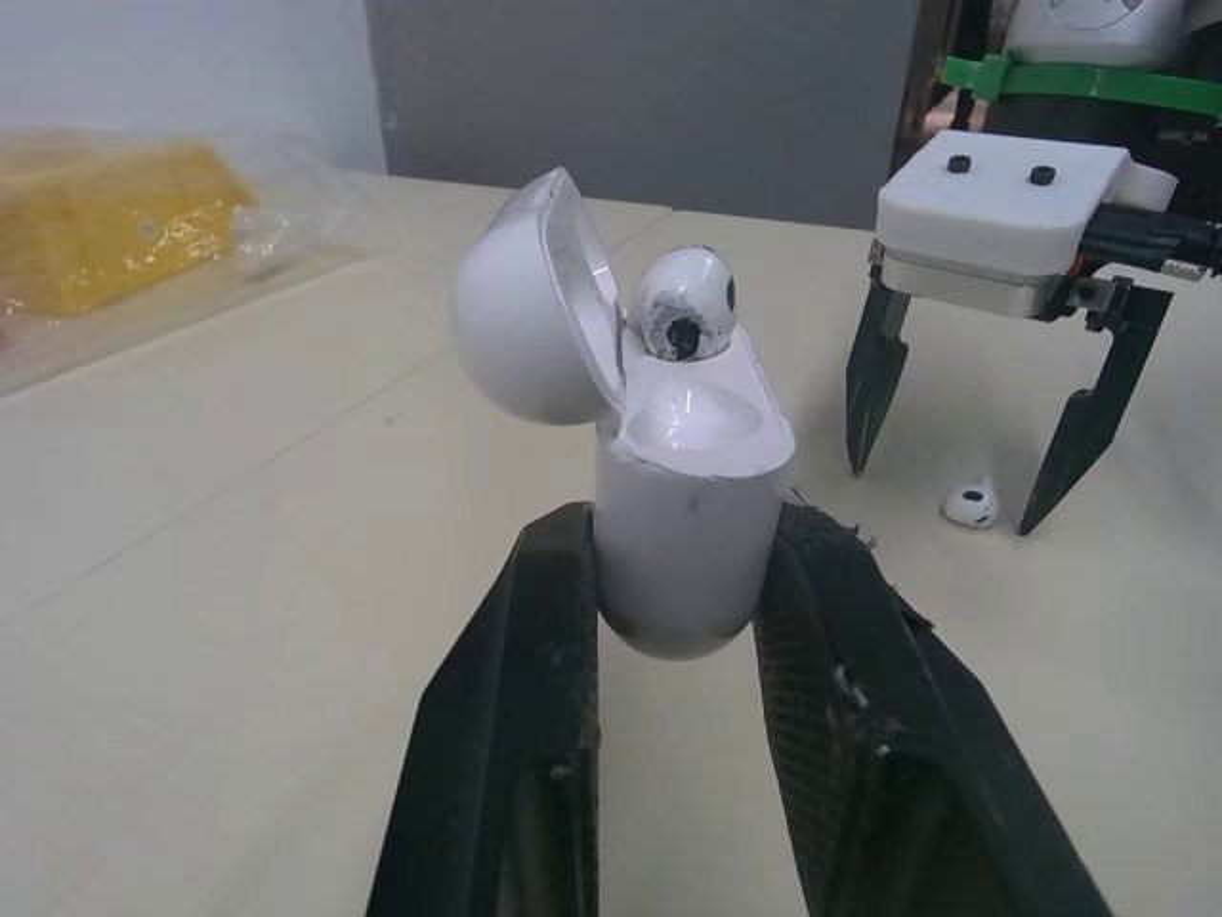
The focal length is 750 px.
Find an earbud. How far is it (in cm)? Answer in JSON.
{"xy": [690, 316], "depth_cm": 7.9}
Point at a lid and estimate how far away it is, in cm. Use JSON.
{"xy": [537, 314], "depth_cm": 7.0}
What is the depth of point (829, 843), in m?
0.066
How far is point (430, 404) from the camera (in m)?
0.338
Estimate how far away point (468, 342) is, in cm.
7.4
